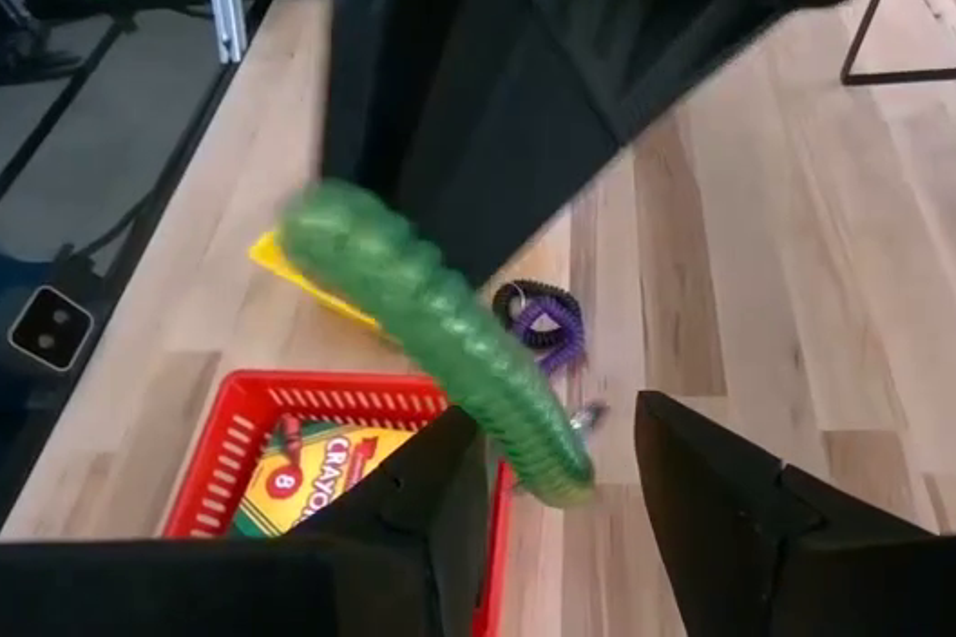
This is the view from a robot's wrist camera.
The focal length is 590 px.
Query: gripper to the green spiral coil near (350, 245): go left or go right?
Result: Left.
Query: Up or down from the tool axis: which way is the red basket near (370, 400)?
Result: Down.
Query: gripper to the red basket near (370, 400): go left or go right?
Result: Left.
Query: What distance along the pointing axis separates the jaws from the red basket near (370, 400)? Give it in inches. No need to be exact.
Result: Approximately 7 inches.
